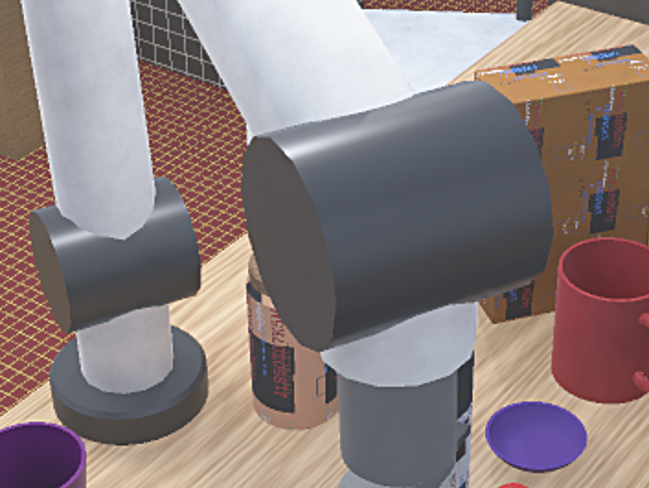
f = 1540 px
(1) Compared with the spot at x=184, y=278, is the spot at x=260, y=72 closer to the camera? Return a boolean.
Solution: true
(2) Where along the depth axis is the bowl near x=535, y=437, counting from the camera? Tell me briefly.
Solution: About 1.24 m from the camera.
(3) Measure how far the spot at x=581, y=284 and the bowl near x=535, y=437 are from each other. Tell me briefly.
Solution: About 0.15 m apart.
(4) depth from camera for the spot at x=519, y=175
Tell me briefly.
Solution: 0.67 m, roughly.
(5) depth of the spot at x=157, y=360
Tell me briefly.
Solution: Estimated at 1.25 m.
